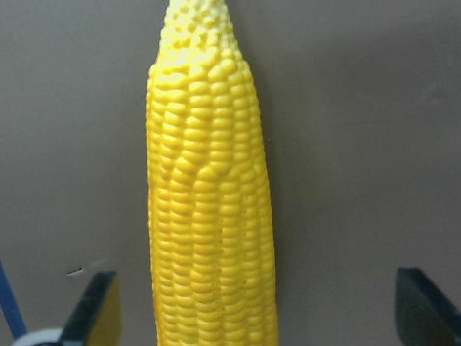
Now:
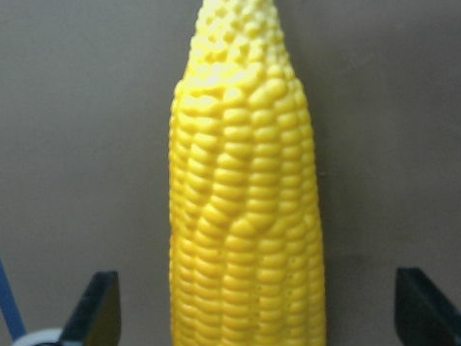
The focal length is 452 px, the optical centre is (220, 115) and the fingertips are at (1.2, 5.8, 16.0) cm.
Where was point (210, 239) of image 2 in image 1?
[182, 184]
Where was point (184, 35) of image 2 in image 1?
[153, 31]
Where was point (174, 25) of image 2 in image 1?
[144, 23]
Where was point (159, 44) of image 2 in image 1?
[132, 38]
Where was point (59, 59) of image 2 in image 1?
[45, 53]
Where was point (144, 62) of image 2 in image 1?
[119, 53]
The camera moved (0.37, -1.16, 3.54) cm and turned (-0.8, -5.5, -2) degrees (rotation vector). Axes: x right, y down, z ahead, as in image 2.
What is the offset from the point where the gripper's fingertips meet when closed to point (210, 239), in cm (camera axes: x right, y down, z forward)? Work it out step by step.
Match in image 1: (182, 184)
Lens distortion: small
Corrected for the turn = (182, 184) rotated by (0.8, 5.5, 2) degrees = (223, 177)
Parallax in y = 177 - 239 = -62 px
Pixels from centre = 177 - 115 = 62 px
Depth = (focal length * move down - pixels from centre * move ahead) / parallax = (452 * (-1.16) - 62 * 3.54) / (-62) = (-524.32 - 219.48) / (-62) = -743.8 / (-62) = 12.0 cm
Right of the camera = (x - centre x) * depth / focal length = (210 - 220) * 12.0 / 452 = -0.3 cm
Down from the camera = (y - centre y) * depth / focal length = (239 - 115) * 12.0 / 452 = 3.3 cm
Offset = (right, down, depth) - fingertips = (-0.3, 3.3, 12.0) - (1.2, 5.8, 16.0) = (-1.5, -2.5, -4.0) cm
Between the fingers? no
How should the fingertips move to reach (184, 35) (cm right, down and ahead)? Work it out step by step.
Match in image 1: (153, 31)
Lens distortion: small
Corrected for the turn = (153, 31) rotated by (0.8, 5.5, 2) degrees = (200, 24)
Parallax in x = 200 - 184 = 16 px
Pixels from centre = 200 - 220 = -20 px
Depth = (focal length * move right - pixels from centre * move ahead) / parallax = (452 * 0.37 - (-20) * 3.54) / 16 = (167.24 - (-70.8)) / 16 = 238.04 / 16 = 14.9 cm
Right of the camera = (x - centre x) * depth / focal length = (184 - 220) * 14.9 / 452 = -1.2 cm
Down from the camera = (y - centre y) * depth / focal length = (35 - 115) * 14.9 / 452 = -2.6 cm
Offset = (right, down, depth) - fingertips = (-1.2, -2.6, 14.9) - (1.2, 5.8, 16.0) = (-2.4, -8.4, -1.1) cm
Between the fingers? no
